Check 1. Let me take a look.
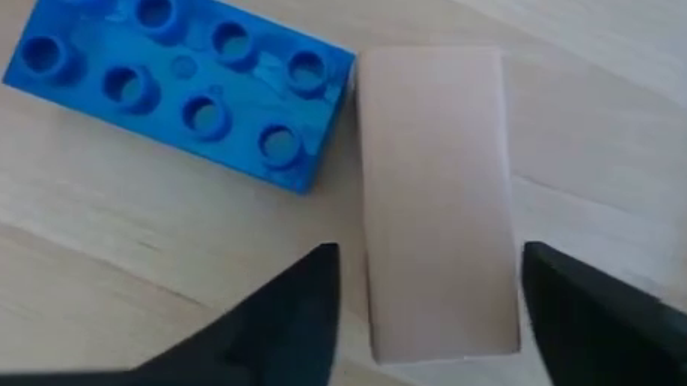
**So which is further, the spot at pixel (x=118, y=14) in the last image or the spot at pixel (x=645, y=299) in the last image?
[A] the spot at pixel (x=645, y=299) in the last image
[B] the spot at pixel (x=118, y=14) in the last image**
[B]

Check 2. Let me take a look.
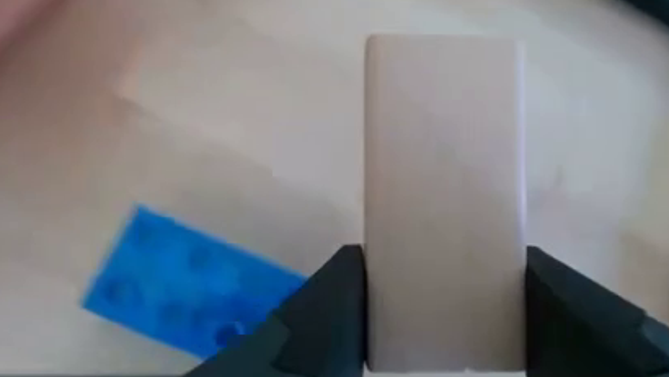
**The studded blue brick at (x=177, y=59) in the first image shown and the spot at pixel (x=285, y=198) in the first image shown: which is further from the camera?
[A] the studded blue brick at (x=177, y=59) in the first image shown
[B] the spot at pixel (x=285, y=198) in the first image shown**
[B]

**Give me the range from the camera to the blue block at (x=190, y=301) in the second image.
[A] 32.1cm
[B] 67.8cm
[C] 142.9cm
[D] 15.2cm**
[D]

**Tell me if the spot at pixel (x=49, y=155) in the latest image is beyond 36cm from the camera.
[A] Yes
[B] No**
[B]

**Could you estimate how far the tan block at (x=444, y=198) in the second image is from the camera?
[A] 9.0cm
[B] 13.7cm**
[A]

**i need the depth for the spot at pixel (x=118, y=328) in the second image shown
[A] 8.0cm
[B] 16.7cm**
[B]

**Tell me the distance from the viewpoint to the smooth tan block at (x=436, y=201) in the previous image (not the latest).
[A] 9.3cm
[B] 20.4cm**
[A]

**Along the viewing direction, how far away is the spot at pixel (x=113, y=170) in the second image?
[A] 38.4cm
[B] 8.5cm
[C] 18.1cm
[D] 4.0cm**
[C]

